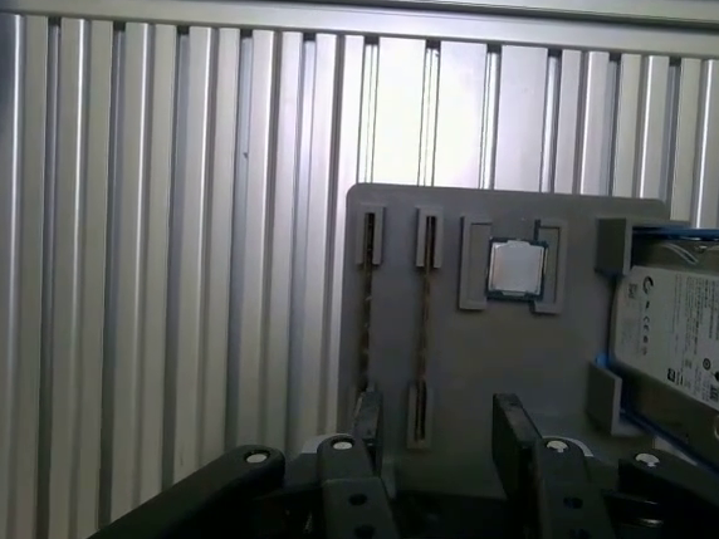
Estimate the small square silver processor chip seen at 515,259's real width, not how big it looks in the image. In meters, please. About 0.033 meters across.
camera to the small square silver processor chip seen at 515,259 distance pls
In meters, please. 0.304 meters from the camera.
